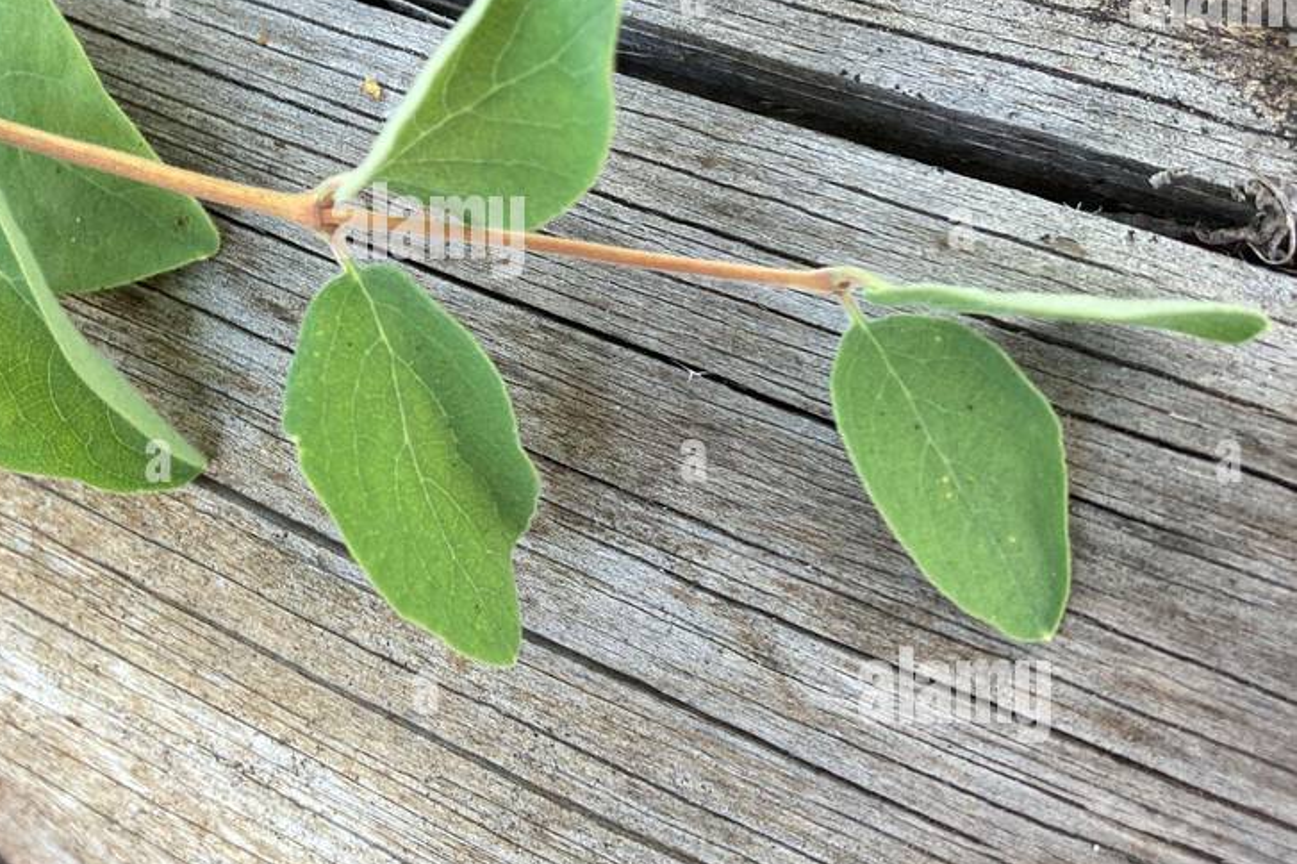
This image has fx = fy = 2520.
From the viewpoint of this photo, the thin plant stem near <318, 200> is 20.7 cm away.
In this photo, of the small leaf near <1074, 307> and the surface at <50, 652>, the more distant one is the surface at <50, 652>.
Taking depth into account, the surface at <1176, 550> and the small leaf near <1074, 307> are 3.2 cm apart.
